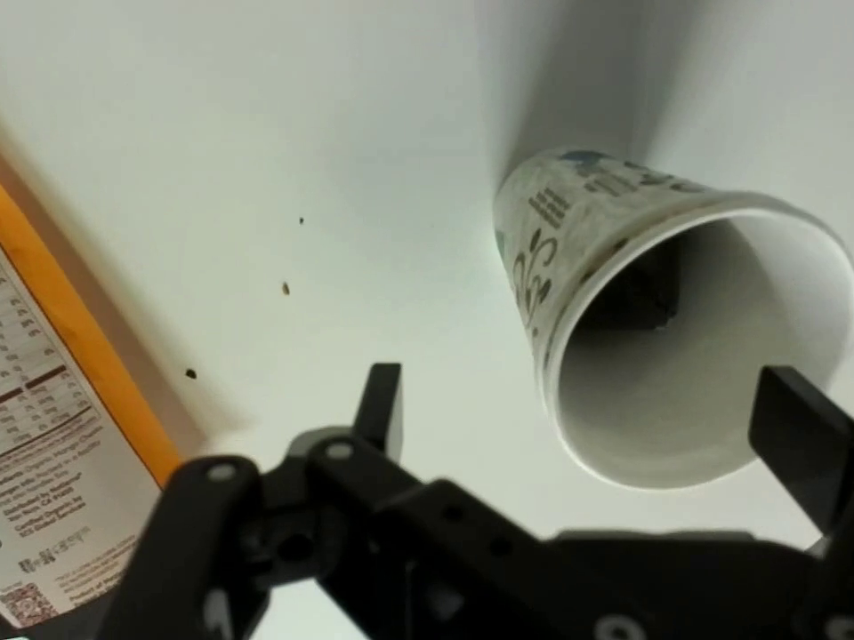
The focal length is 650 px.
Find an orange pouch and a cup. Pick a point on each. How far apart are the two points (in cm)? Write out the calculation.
Orange pouch: at (27, 452), depth: about 24.3 cm
Cup: at (687, 283), depth: about 23.5 cm
Difference in the image plane: about 25.1 cm
Depth difference = 24.3 - 23.5 = 0.8 cm
Total distance = sqrt(difference in the image plane^2 + depth difference^2) = sqrt(25.1^2 + 0.8^2) = 25.1 cm
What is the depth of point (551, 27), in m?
0.246
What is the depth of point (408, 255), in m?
0.278
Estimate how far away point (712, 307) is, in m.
0.222
